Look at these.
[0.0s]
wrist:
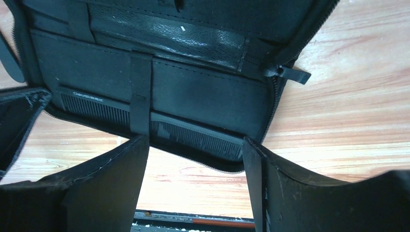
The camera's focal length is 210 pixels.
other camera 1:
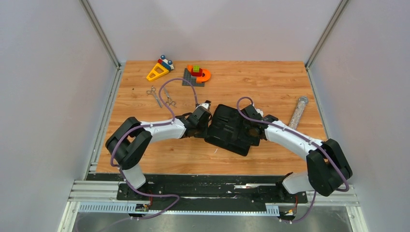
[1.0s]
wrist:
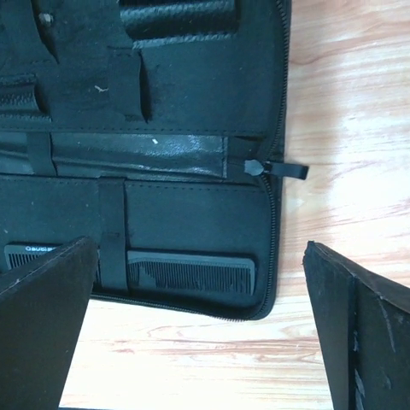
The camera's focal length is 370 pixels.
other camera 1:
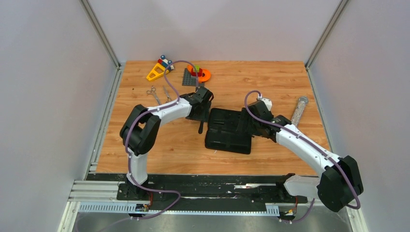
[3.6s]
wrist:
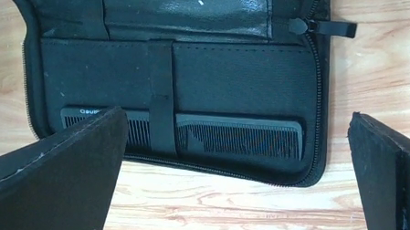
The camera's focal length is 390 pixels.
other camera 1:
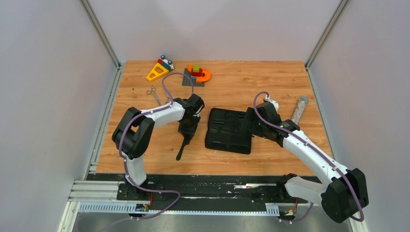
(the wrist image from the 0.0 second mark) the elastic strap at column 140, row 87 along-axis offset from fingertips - 1.7 inches
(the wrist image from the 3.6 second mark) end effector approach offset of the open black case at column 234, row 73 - 2.9 inches
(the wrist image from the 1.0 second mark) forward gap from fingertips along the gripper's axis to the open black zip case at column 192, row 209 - 2.5 inches
